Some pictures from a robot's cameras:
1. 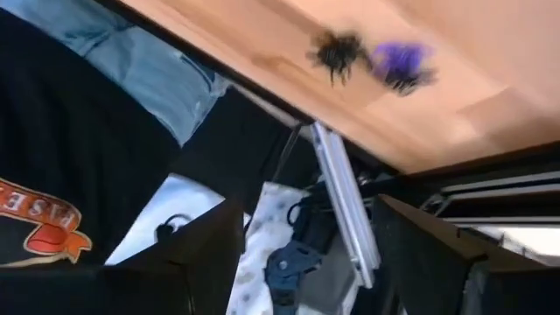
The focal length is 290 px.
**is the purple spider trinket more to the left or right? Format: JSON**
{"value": "right"}

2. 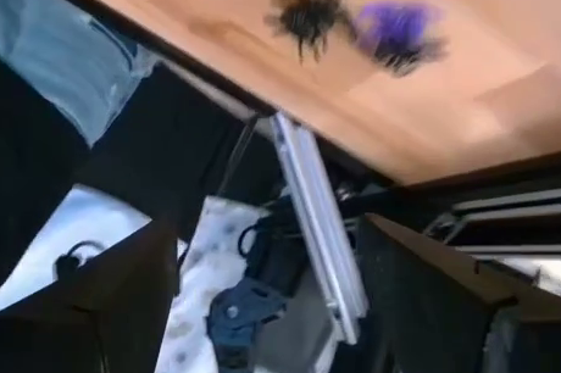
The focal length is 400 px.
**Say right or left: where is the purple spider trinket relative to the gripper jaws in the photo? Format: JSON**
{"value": "right"}

